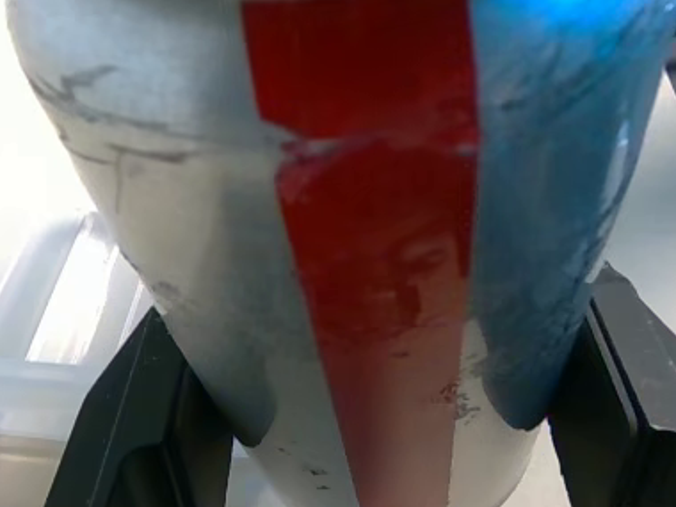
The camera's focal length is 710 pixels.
Q: In three-dimensional space, how far apart are the spot at <591, 490> and the spot at <241, 324>?
A: 5 cm
B: 3 cm
A: A
Q: Give the 3D distance separating the spot at <301, 406> and the spot at <671, 278>.
A: 21 cm
B: 11 cm
A: A
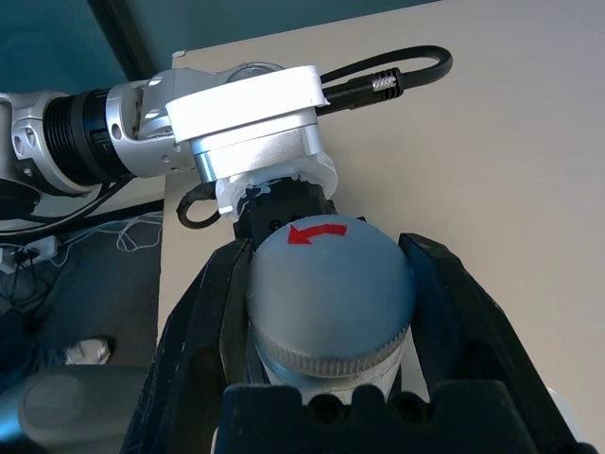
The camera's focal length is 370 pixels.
Q: In three-dimensional space, how far apart are the spot at <35, 22> and the spot at <113, 238>?
A: 125 cm
B: 63 cm
A: B
Q: Give the 3D distance separating the spot at <61, 375> and the spot at <387, 149>.
A: 20 cm
B: 10 cm
C: 43 cm
A: C
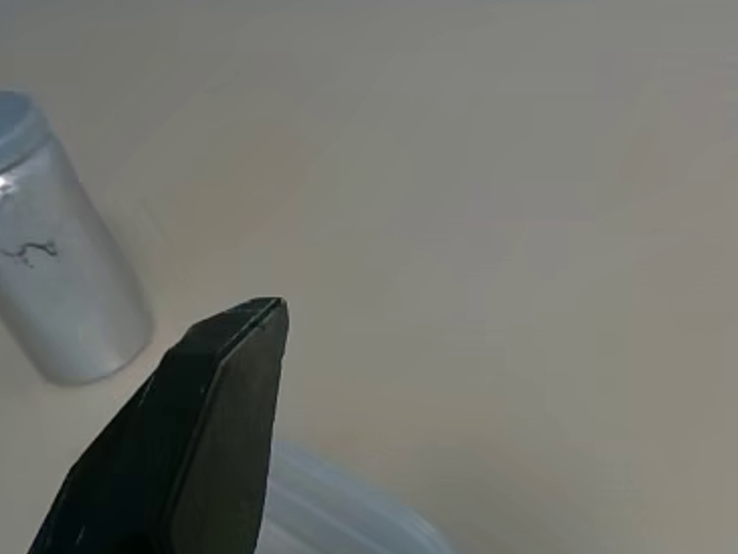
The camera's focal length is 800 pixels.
Q: In three-dimensional space, how far apart are the spot at <559, 304> and the spot at <7, 146>?
A: 5 cm
B: 21 cm
C: 11 cm
D: 3 cm
A: B
Q: Give the 3D distance separating the spot at <532, 47> and the spot at <1, 419>.
A: 60 cm
B: 36 cm
C: 101 cm
D: 170 cm
A: B
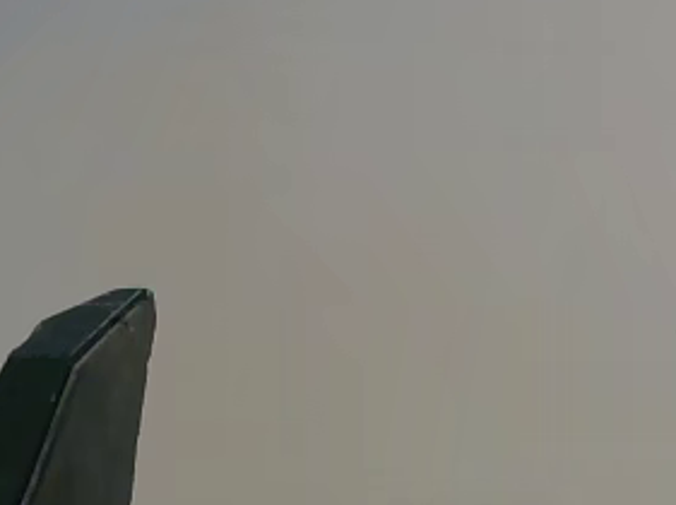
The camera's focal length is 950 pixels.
Q: In three-dimensional space, how far apart are the spot at <350, 393> and the spot at <73, 133>?
A: 12 cm
B: 18 cm
A: B
Q: Give the 3D distance separating the spot at <400, 111> and the spot at <66, 239>.
A: 12 cm
B: 17 cm
A: A
